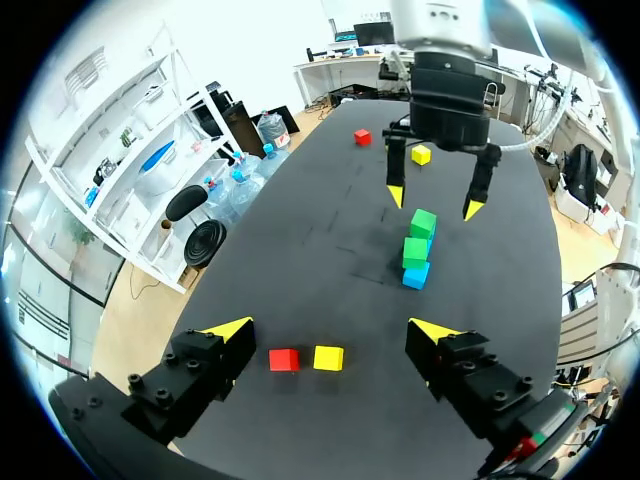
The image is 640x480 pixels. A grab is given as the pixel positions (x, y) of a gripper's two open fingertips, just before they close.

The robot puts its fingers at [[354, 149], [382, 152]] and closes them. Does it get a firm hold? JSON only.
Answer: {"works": false, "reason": "misses"}

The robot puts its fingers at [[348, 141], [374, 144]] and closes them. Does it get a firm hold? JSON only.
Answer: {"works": true}

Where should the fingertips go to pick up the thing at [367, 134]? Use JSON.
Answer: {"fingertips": [[351, 141], [374, 139]]}

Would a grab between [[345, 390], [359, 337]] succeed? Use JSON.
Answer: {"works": false, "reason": "slips"}

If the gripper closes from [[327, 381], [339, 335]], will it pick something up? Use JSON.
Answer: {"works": true}

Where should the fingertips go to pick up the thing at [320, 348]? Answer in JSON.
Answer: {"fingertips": [[311, 356], [351, 360]]}

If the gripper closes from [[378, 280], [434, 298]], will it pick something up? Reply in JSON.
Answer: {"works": false, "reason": "misses"}

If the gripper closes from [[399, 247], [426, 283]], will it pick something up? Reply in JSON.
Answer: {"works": true}

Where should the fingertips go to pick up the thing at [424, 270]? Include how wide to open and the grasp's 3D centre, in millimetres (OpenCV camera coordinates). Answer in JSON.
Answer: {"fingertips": [[394, 262], [436, 268]], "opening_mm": 60, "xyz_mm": [116, 29, 267]}

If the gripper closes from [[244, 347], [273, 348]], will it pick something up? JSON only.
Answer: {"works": false, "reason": "misses"}

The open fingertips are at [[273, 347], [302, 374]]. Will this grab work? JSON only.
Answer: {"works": true}

